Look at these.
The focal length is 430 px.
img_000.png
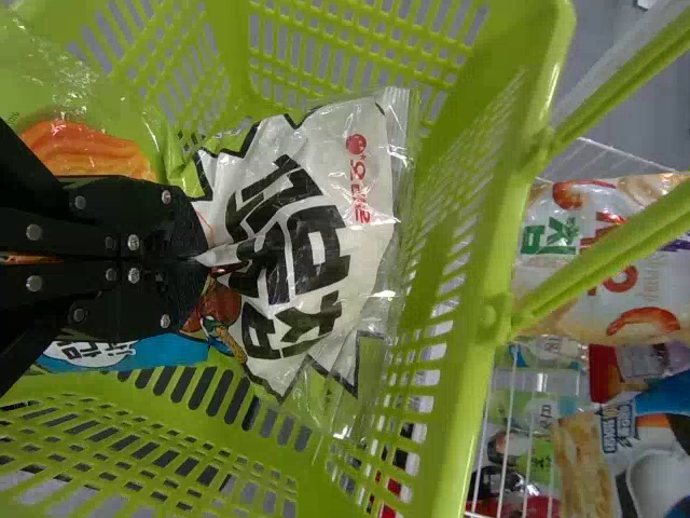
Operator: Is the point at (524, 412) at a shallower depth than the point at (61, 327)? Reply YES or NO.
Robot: NO
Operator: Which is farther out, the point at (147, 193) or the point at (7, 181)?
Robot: the point at (147, 193)
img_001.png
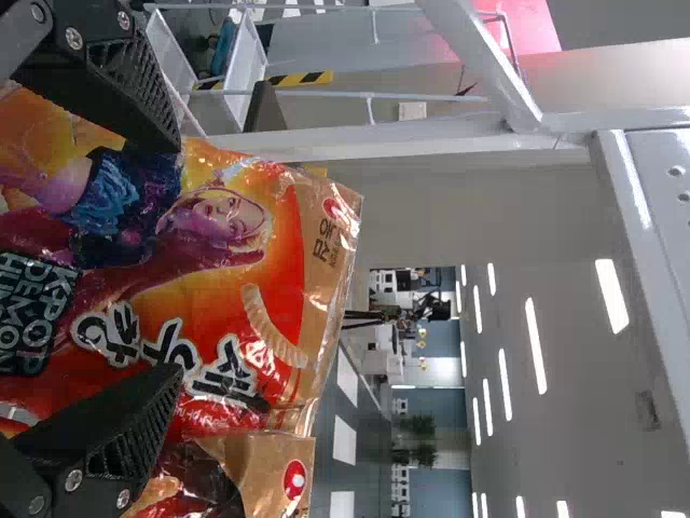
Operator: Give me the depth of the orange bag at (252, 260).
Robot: around 20.9 cm
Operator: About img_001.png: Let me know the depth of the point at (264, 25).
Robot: around 238.7 cm
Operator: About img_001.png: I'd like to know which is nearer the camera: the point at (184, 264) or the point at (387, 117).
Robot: the point at (184, 264)
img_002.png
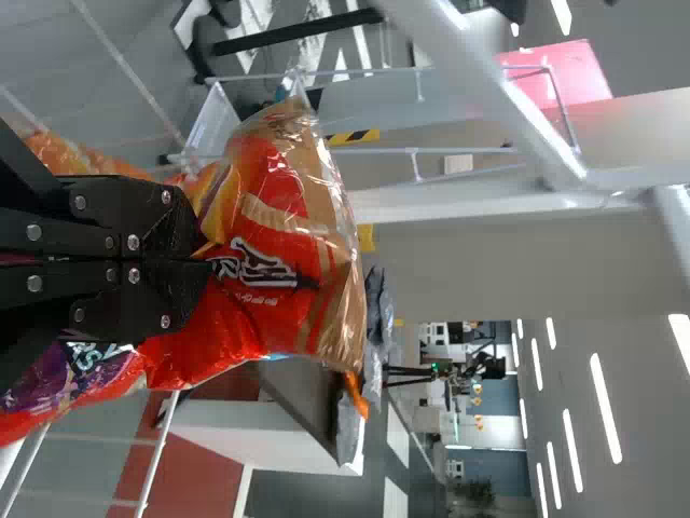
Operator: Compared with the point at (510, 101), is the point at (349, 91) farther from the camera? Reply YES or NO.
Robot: YES
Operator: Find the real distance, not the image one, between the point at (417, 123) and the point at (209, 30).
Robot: around 113.3 cm
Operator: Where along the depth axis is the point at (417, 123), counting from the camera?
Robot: around 207.5 cm
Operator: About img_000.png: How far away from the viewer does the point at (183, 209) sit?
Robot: around 15.6 cm
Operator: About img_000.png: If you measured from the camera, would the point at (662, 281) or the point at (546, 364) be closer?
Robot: the point at (662, 281)
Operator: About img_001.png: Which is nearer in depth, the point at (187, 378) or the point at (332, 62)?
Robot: the point at (187, 378)
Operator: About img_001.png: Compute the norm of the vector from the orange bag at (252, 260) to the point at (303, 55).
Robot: around 225.7 cm
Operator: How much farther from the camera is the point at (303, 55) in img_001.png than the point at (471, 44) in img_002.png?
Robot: 203.1 cm
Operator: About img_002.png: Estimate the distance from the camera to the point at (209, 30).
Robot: around 209.6 cm
